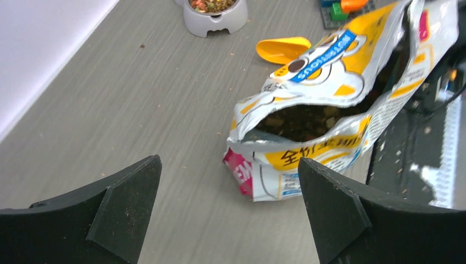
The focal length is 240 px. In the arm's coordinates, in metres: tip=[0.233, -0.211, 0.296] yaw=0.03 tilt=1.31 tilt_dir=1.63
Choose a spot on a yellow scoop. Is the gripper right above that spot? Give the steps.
Yellow scoop: at (278, 50)
Spot straight below the gripper: (249, 213)
Error right in the image ≈ 0.074 m
Error up in the image ≈ 0.320 m
Image right, in the arm's axes = (cos(yaw), sin(yaw)) = (cos(0.03), sin(0.03)) = (1.000, 0.030)
Image up, in the arm's axes = (-sin(yaw), cos(yaw)) = (-0.030, 1.000)
Move = error right × image right + error up × image up = 0.074 × (1.000, 0.030) + 0.320 × (-0.030, 1.000) = (0.064, 0.322) m
Goal = tip + move = (0.233, -0.211) + (0.064, 0.322) = (0.297, 0.111) m
Length of the move = √(0.064² + 0.322²) = 0.328 m
Lined up (within 0.02 m)? 0.328 ≥ 0.02, so no
